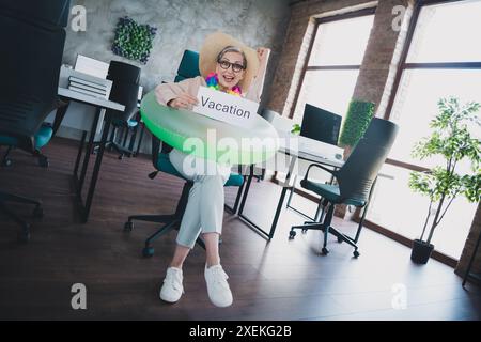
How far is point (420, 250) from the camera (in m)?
3.490
